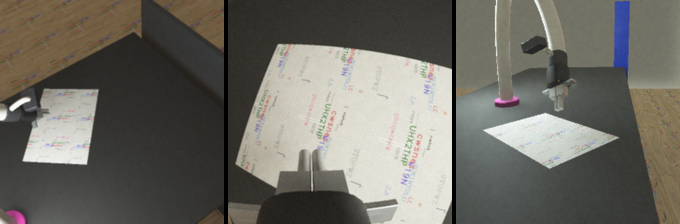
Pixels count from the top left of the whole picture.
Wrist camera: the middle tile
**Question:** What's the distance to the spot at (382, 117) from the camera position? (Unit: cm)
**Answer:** 20.3 cm

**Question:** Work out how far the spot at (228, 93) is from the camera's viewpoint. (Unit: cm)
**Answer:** 28.2 cm

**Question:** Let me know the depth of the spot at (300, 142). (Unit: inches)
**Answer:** 8.7 in

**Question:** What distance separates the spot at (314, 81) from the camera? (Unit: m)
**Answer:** 0.238 m

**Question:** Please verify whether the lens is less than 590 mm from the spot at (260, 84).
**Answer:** Yes

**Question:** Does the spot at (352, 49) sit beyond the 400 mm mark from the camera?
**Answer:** No

